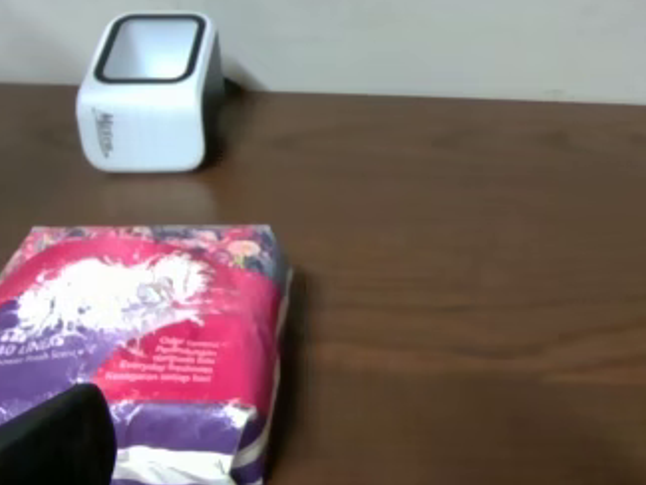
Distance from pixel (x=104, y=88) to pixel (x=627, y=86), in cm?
roughly 43.8cm
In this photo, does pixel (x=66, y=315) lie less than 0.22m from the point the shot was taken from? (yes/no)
no
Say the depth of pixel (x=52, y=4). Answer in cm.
Depth: 60.6cm.
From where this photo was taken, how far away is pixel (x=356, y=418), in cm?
29.9cm.
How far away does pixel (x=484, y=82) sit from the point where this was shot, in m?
Close to 0.575m.
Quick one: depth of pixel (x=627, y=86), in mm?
Approximately 552mm.
